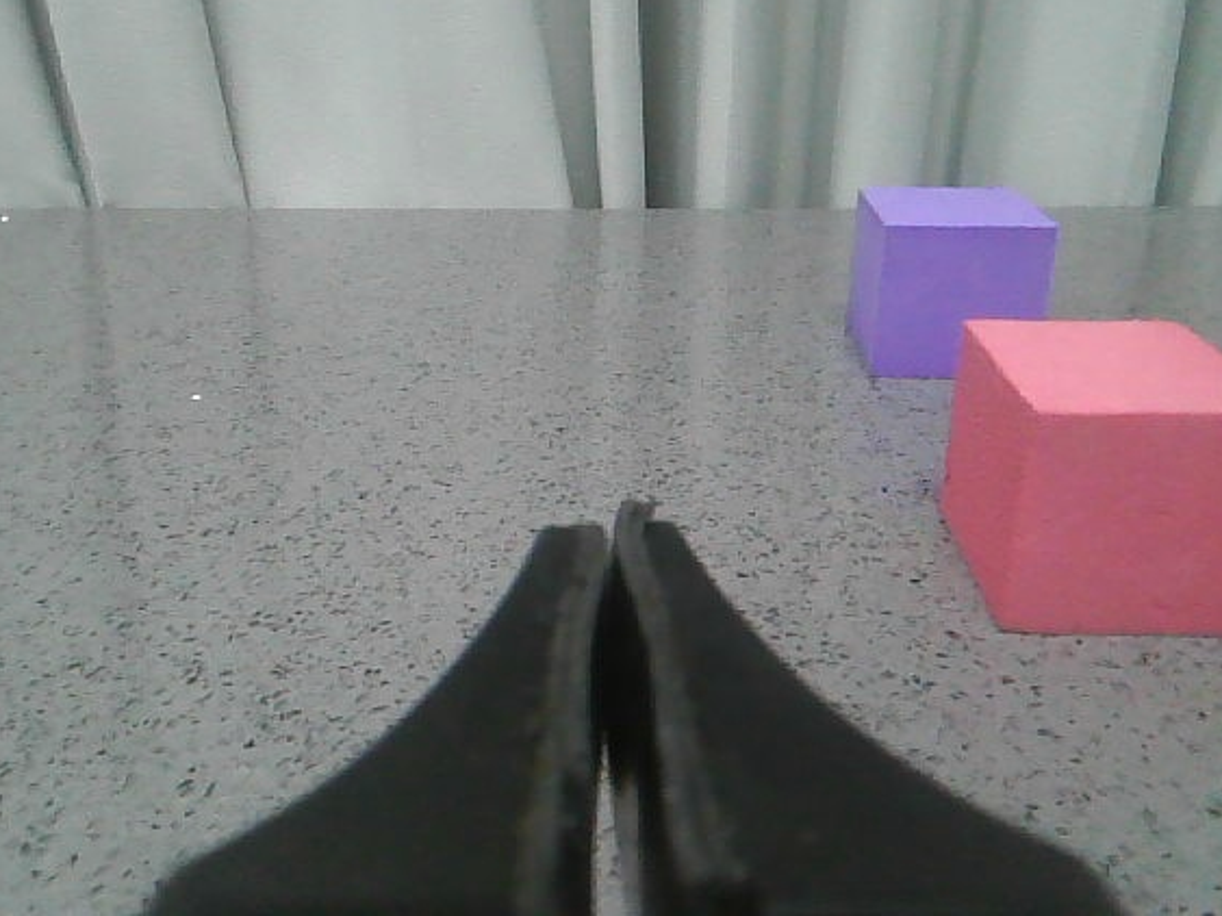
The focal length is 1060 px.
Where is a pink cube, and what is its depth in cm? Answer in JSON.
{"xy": [1116, 459], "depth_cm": 23.8}
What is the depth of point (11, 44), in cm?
60.5
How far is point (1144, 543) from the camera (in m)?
0.25
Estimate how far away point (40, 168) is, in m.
0.63
